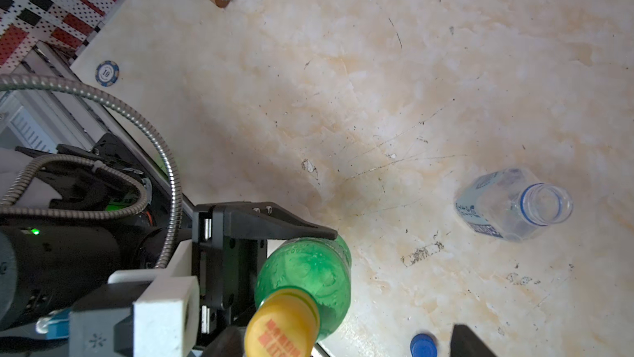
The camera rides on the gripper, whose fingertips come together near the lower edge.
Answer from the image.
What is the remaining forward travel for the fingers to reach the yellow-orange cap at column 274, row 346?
Around 1.0 cm.
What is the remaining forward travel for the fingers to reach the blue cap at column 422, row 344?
Around 16.6 cm.
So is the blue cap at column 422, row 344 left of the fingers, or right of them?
Right.
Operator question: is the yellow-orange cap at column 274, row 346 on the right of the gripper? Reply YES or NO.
NO.
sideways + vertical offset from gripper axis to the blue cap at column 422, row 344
9.2 cm to the right and 22.8 cm down.
